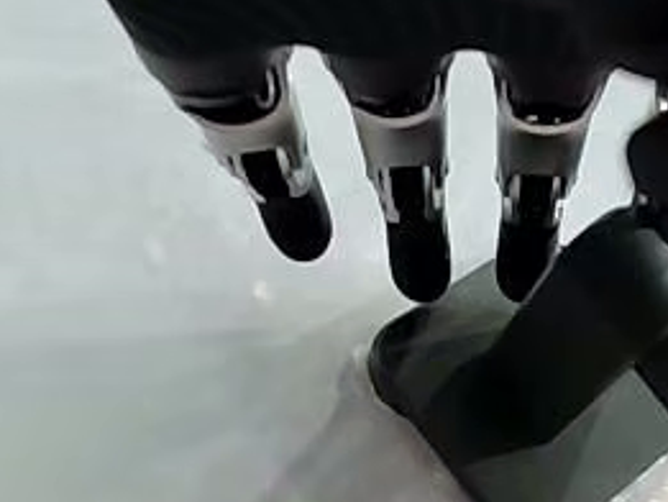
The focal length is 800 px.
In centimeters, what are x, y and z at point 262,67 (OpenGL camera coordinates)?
(-0.8, 2.2, -10.9)

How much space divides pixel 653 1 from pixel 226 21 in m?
0.045

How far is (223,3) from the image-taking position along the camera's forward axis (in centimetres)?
8.6

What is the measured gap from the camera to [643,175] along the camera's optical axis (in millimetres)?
70

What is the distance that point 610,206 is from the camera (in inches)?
7.79

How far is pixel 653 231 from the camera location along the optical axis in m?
0.140

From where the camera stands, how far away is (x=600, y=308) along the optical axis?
0.140m

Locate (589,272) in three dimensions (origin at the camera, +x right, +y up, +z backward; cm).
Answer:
(4.6, -0.3, -14.1)

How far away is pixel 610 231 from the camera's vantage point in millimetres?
140

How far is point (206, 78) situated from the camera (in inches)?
4.26

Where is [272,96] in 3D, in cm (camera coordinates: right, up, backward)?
(-0.8, 2.1, -12.4)

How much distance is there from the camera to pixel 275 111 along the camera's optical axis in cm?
13.0

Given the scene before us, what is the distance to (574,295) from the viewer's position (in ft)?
0.469
